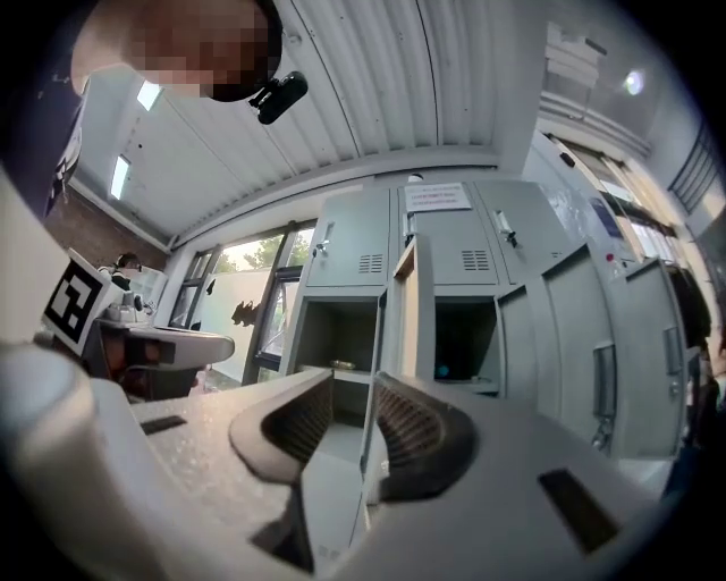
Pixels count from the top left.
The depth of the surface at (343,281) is 50.3 cm.
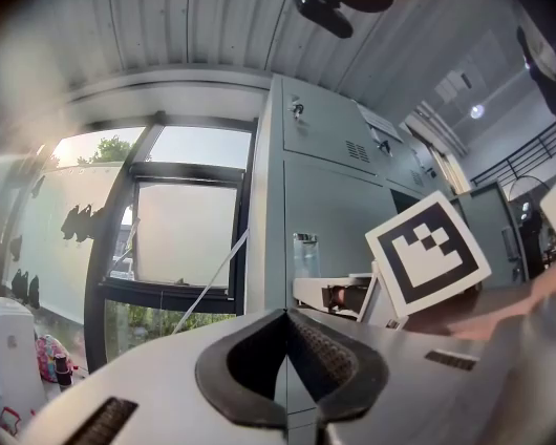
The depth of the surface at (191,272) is 92.8 cm.
